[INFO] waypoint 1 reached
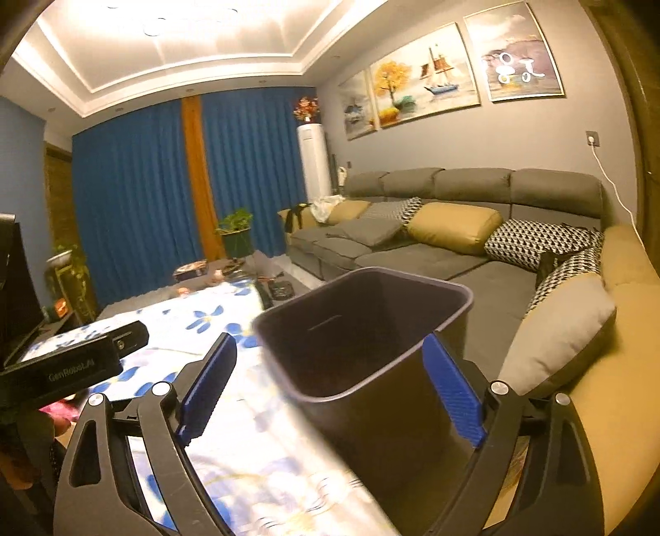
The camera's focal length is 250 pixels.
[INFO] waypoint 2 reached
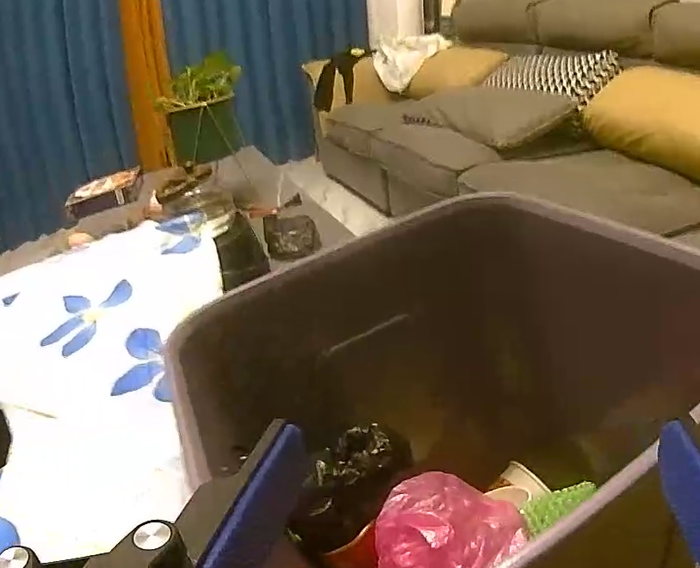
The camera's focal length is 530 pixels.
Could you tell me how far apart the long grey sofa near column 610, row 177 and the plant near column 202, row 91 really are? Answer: about 4 feet
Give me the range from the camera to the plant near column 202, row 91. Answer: about 4 feet
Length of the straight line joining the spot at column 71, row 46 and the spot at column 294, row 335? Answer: about 10 feet
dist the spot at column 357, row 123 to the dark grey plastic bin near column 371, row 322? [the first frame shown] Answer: about 9 feet
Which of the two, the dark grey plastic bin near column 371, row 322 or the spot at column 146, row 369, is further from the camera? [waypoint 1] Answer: the dark grey plastic bin near column 371, row 322
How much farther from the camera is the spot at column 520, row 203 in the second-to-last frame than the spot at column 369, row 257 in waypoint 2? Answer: 3 feet
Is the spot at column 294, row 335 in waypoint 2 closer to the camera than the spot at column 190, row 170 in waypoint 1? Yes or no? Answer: yes
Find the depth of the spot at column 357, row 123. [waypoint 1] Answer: about 9 feet
